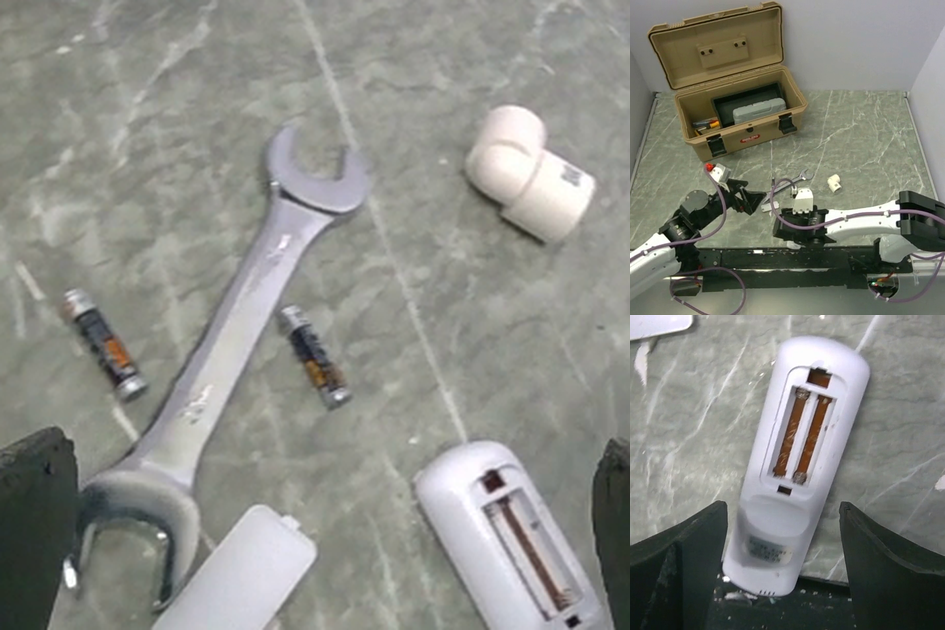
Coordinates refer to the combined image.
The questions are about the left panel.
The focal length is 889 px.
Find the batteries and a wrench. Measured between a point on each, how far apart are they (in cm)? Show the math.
Batteries: at (105, 345), depth ≈ 29.7 cm
Wrench: at (222, 366), depth ≈ 31.7 cm
Gap across the image ≈ 3.7 cm
Depth gap = 31.7 - 29.7 = 2.0 cm
Total distance = √(gap across the image² + depth gap²) = √(3.7² + 2.0²) = 4.2 cm
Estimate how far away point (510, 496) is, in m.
0.332
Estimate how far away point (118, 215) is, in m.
0.336
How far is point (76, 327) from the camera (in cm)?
30.1
